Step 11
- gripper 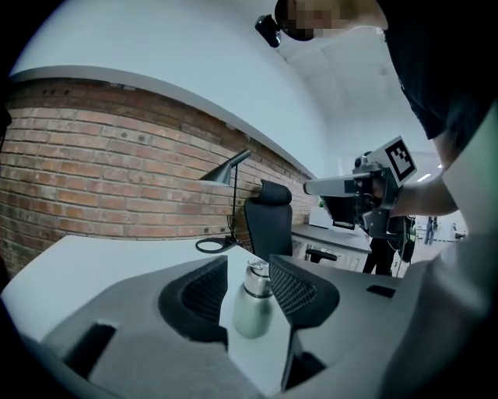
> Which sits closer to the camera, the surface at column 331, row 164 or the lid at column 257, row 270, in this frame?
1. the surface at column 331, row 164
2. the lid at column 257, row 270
2. the lid at column 257, row 270
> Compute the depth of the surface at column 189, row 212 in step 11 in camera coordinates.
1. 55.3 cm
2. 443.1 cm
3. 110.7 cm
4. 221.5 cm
1. 55.3 cm
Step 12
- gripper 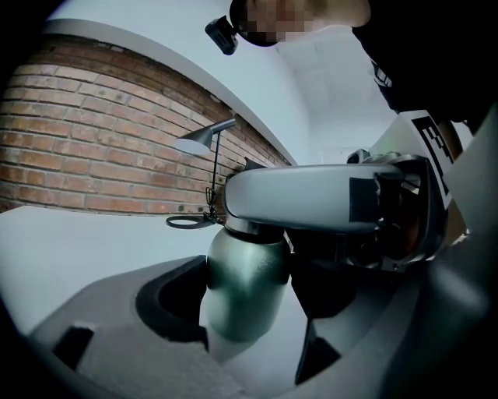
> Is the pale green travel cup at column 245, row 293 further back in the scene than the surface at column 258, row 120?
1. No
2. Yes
1. No
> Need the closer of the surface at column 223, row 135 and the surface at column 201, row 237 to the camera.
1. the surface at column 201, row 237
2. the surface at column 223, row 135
1. the surface at column 201, row 237
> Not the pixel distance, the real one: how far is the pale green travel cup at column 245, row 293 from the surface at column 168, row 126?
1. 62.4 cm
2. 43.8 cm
1. 62.4 cm
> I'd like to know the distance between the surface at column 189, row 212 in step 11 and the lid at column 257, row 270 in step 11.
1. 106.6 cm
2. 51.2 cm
2. 51.2 cm
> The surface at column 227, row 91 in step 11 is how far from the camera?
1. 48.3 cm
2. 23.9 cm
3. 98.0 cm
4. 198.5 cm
1. 48.3 cm
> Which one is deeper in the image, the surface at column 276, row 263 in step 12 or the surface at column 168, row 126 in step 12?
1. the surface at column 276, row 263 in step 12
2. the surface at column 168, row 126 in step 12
2. the surface at column 168, row 126 in step 12
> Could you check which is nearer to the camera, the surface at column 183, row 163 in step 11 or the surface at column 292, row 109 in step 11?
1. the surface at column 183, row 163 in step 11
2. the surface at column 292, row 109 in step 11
1. the surface at column 183, row 163 in step 11
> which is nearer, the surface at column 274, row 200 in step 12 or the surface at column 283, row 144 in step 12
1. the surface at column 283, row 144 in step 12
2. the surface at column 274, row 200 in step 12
2. the surface at column 274, row 200 in step 12
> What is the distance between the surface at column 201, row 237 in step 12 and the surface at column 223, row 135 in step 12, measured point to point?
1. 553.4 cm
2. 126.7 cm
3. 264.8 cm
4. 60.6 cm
4. 60.6 cm
